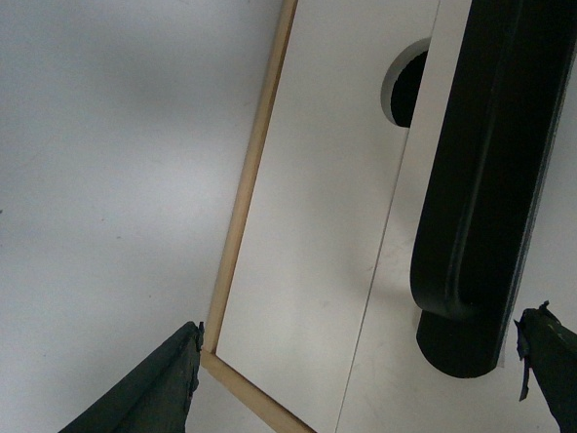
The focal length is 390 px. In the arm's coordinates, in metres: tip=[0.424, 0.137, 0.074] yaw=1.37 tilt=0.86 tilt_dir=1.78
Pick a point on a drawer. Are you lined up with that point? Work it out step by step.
Drawer: pixel (400, 388)
Spot straight below the gripper: (117, 232)
Offset right in the image ≈ 0.035 m
Offset up in the image ≈ -0.036 m
Image right, in the arm's axes = (cos(yaw), sin(yaw)) = (cos(1.37), sin(1.37)) = (0.199, 0.980)
Image up, in the arm's axes = (-sin(yaw), cos(yaw)) = (-0.980, 0.199)
Move = offset right × image right + offset up × image up = 0.035 × (0.199, 0.980) + (-0.036) × (-0.980, 0.199) = (0.042, 0.027) m
Target = tip + move = (0.424, 0.137) + (0.042, 0.027) = (0.466, 0.164) m
Length of the move = √(0.042² + 0.027²) = 0.050 m
Lined up (within 0.02 m)? 0.050 ≥ 0.02, so no
